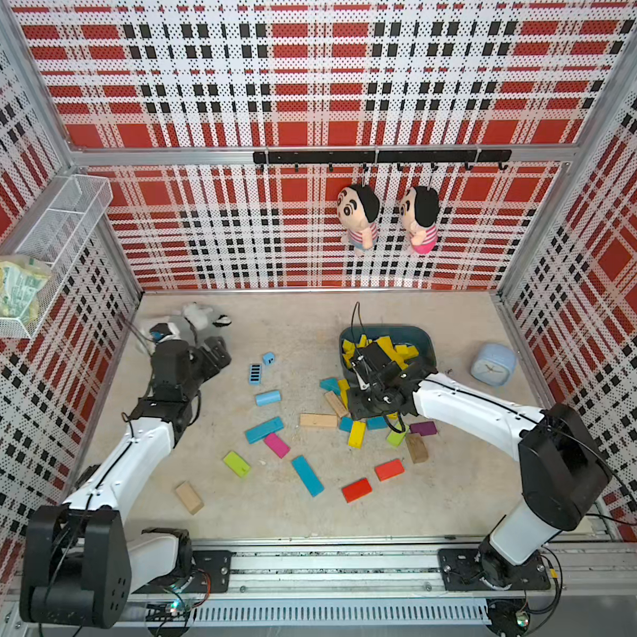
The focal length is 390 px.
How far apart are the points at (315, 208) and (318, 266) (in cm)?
21.5
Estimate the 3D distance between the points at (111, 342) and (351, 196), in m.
0.798
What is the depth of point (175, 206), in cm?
104.7
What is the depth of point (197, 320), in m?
1.055
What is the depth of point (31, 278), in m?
0.649
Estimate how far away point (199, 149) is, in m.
0.915
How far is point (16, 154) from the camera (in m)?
0.768
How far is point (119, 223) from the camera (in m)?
1.078
